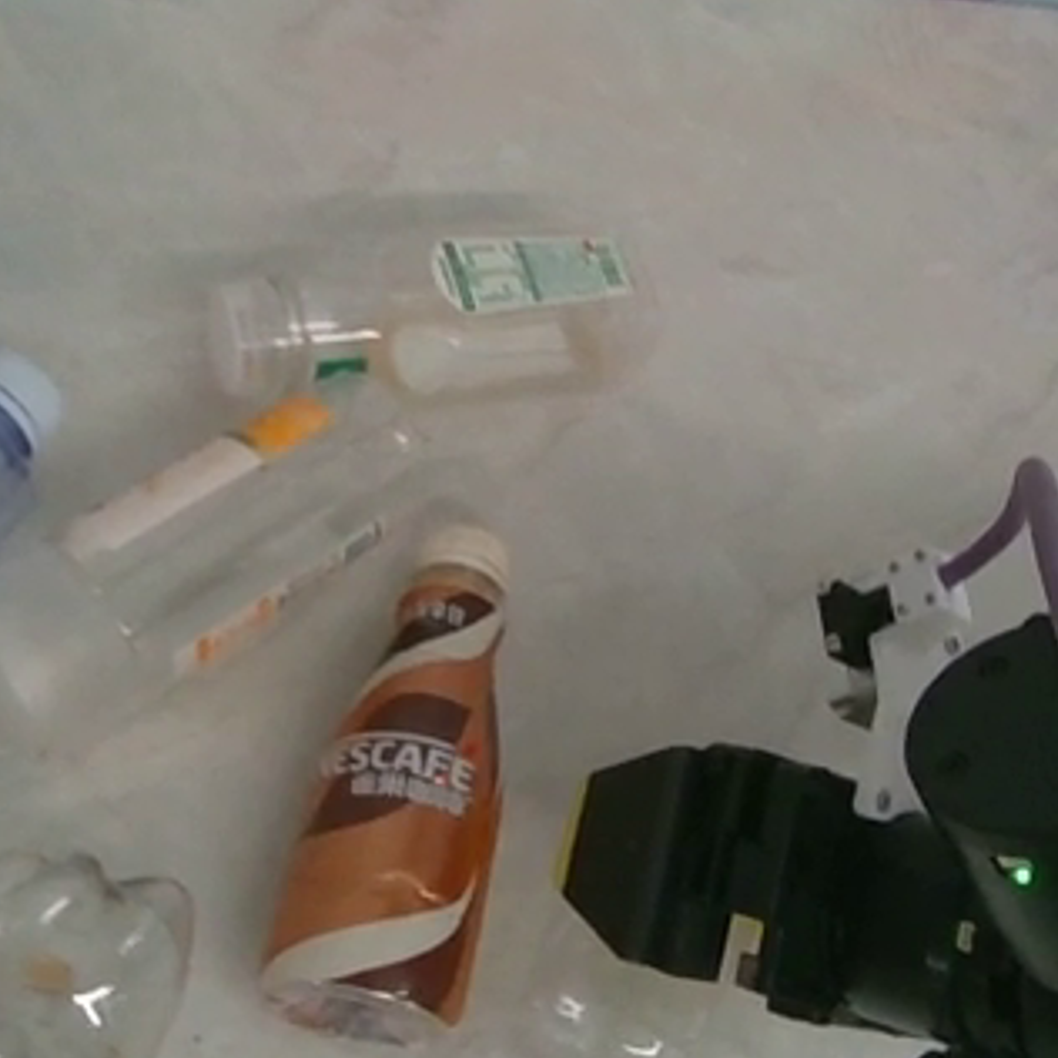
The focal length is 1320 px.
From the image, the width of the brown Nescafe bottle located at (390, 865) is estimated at 5.3 cm.
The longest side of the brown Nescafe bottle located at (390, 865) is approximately 16.4 cm.
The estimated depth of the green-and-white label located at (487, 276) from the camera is 47.0 cm.
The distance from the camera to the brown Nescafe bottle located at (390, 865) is 36.5 cm.
